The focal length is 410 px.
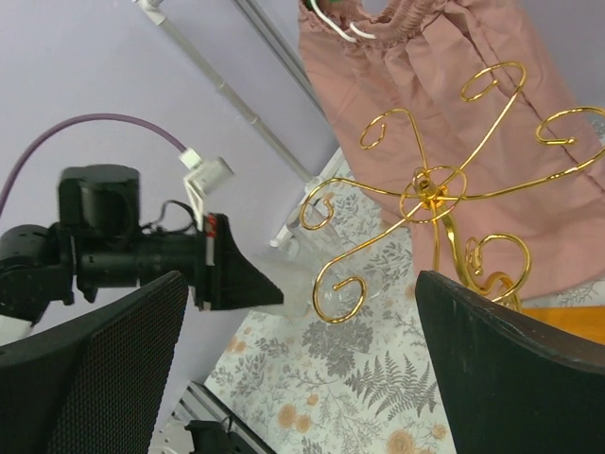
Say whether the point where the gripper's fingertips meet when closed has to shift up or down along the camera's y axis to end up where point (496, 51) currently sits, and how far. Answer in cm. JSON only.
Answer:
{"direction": "up", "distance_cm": 18.4}

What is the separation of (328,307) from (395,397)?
0.228 m

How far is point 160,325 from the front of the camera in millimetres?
123

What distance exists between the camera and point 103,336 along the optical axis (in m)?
0.089

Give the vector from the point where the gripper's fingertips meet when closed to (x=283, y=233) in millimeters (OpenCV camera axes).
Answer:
(-47, -5, 852)

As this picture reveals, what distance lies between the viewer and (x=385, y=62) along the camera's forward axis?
535 mm

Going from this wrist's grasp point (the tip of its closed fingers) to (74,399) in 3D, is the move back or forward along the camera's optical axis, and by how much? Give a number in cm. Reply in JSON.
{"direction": "back", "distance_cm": 7.1}

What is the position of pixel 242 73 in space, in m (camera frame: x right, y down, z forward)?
(-0.133, -0.339, 0.904)

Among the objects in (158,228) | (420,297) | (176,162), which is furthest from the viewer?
(176,162)

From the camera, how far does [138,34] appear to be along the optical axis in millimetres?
761

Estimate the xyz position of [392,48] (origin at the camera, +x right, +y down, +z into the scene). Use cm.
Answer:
(11.0, -21.7, 49.8)

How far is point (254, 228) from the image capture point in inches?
38.09

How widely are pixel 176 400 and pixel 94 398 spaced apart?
906mm

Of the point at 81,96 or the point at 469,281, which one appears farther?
the point at 81,96

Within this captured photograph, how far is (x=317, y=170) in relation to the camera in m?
1.063

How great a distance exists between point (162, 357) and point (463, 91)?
0.412m

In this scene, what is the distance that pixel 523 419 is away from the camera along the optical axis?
0.078 metres

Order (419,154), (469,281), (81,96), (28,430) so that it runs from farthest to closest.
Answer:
(81,96) → (419,154) → (469,281) → (28,430)

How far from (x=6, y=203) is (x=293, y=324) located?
0.545m

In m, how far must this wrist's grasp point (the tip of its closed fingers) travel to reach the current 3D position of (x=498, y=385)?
0.076

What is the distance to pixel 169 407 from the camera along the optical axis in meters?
0.880

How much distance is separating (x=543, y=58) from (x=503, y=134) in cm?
8.2

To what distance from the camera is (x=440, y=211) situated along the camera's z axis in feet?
1.089

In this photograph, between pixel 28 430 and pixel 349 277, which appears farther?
pixel 349 277

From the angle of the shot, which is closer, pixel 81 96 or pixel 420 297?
pixel 420 297

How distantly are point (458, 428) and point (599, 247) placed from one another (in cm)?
49.4

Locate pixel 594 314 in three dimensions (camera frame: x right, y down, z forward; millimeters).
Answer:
(341, 102, 470)
